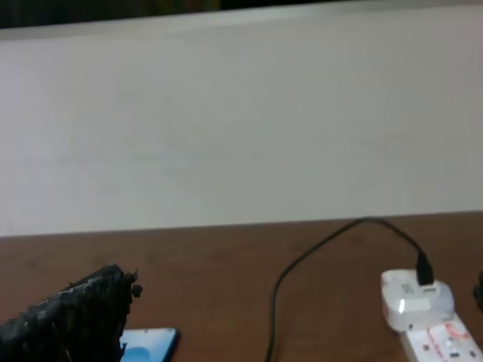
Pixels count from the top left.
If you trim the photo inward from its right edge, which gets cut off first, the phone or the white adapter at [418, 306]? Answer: the white adapter
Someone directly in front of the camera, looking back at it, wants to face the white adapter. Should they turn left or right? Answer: left
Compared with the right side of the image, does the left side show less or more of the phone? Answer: more
